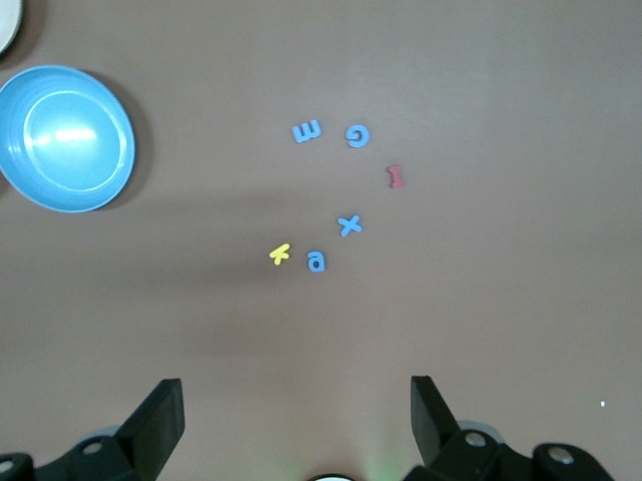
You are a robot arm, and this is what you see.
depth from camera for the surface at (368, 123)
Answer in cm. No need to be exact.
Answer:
56 centimeters
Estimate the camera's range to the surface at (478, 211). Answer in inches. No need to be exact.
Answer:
23 inches
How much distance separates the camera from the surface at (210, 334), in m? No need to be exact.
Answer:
0.63 meters
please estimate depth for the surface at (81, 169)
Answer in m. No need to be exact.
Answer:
0.56 meters
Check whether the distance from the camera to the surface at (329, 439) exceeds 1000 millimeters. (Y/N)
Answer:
N
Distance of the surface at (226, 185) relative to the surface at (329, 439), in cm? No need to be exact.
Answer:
47 centimeters
